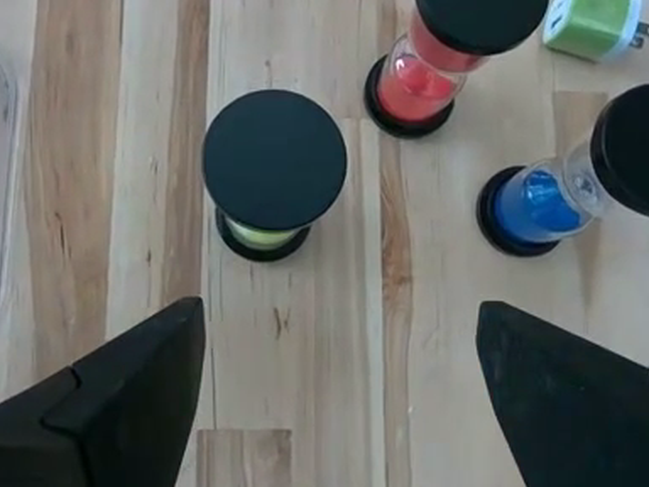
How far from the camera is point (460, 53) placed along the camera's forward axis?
194 mm

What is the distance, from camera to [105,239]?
25.8 cm

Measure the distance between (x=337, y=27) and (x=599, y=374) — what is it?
0.252 m

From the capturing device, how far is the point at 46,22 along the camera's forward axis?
0.881ft

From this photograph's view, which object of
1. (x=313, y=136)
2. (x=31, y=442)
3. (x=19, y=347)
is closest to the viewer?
(x=31, y=442)

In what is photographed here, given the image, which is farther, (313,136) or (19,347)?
(19,347)

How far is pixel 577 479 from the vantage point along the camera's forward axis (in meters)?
0.079

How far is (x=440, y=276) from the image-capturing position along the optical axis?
277 mm

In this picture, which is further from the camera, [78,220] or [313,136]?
[78,220]

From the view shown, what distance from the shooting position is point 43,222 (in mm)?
255

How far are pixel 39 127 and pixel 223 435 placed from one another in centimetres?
17.4

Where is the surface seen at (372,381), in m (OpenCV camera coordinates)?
(0.023, 0.066, 0.265)

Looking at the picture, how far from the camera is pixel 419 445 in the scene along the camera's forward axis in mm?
264

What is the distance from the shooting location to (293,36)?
284mm

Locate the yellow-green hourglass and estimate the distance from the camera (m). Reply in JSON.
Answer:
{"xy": [274, 169], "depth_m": 0.172}

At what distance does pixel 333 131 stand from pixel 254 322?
119mm

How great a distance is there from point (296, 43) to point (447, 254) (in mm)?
134

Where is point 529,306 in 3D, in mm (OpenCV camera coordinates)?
(102, 32, 280)
